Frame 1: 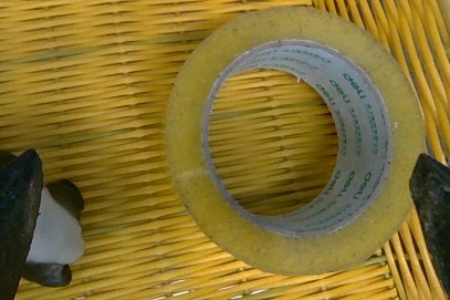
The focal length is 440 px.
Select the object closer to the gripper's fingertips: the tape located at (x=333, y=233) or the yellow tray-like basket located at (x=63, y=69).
the tape
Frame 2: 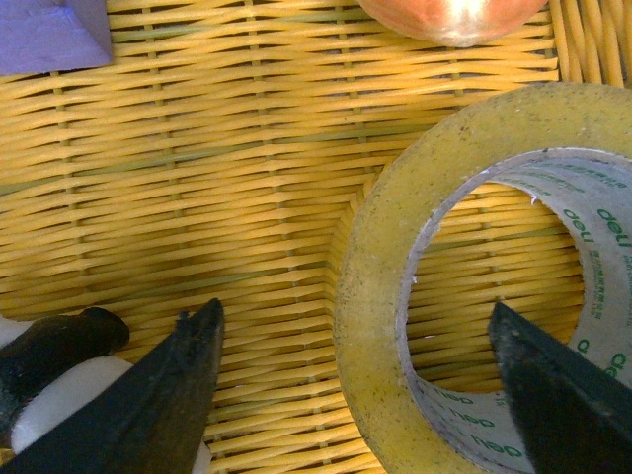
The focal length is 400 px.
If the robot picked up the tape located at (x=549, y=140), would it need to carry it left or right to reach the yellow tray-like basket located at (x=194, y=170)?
left
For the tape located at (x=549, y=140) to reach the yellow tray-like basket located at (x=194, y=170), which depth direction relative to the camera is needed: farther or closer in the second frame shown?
farther
